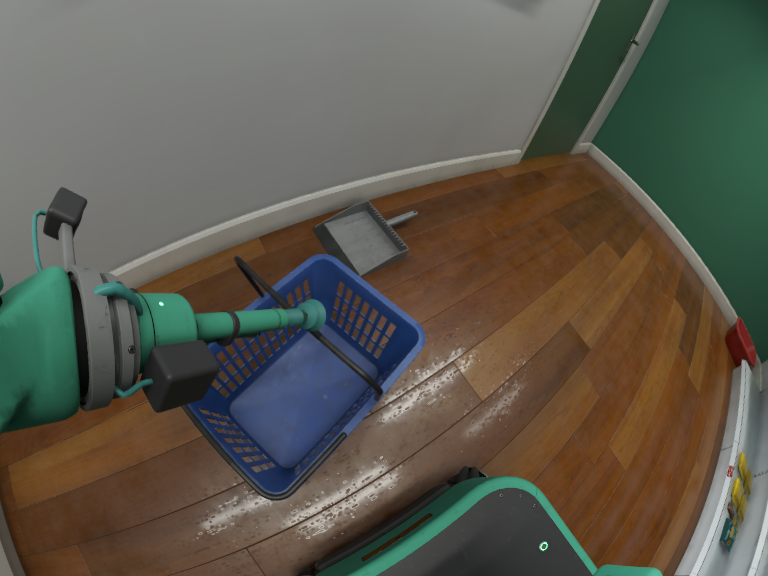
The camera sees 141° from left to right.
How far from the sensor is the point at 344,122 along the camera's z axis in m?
0.79

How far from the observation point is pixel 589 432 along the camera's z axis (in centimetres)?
76.7

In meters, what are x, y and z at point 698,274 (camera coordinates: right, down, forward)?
(2.459, -0.106, 1.548)

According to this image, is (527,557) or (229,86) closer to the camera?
(527,557)

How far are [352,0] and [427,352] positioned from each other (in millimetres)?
914

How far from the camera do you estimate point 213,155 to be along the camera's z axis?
0.64 m

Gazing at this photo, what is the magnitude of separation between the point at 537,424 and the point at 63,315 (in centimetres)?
96.9

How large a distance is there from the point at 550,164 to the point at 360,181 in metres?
1.39

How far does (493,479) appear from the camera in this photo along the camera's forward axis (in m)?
0.44

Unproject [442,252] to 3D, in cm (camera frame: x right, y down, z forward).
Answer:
(20.0, -12.1, 104.8)

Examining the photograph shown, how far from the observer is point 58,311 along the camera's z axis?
7.2cm

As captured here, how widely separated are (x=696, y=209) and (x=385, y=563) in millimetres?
2746

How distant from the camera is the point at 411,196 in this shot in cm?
118.6

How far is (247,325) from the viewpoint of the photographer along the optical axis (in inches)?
8.29

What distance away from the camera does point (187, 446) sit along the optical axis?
56.8 cm

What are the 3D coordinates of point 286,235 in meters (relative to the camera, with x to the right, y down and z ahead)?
(-0.315, -0.169, 0.964)

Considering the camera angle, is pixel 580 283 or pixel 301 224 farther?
pixel 580 283

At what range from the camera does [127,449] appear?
20.16 inches

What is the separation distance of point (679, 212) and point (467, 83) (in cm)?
207.4

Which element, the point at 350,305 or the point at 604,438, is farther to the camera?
the point at 604,438

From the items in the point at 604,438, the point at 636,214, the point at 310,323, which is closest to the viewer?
the point at 310,323

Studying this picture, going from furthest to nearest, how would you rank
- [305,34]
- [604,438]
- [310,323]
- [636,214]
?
[636,214]
[604,438]
[305,34]
[310,323]

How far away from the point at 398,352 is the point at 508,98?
1129mm
